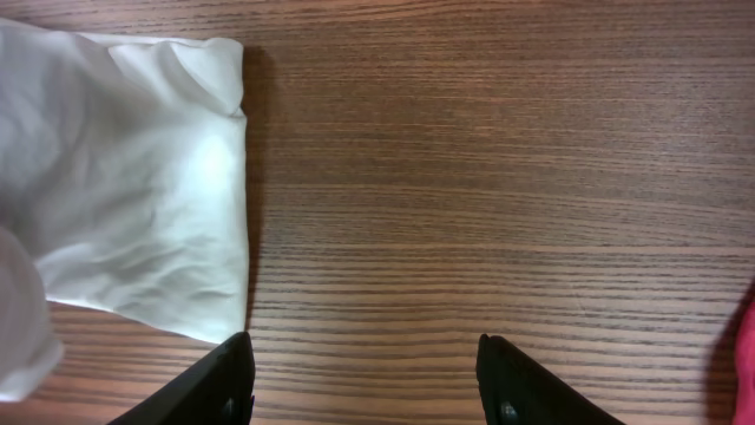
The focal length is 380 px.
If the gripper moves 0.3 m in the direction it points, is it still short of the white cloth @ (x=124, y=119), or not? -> no
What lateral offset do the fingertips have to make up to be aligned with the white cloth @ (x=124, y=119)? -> left: 5.7 in
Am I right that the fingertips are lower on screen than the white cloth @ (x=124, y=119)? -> yes
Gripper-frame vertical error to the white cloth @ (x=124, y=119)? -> up: 1.1 in
